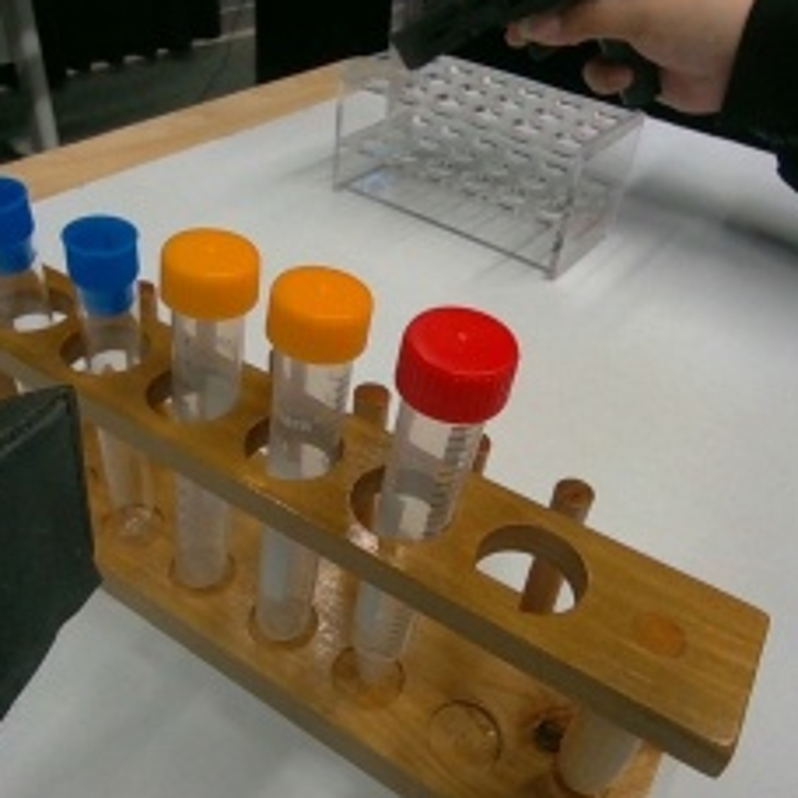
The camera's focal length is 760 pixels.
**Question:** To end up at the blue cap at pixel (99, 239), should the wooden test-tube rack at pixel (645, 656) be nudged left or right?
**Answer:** left

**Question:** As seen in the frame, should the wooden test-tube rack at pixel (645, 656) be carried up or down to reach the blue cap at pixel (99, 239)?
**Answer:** up

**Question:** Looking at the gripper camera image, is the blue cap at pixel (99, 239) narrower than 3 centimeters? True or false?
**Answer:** true

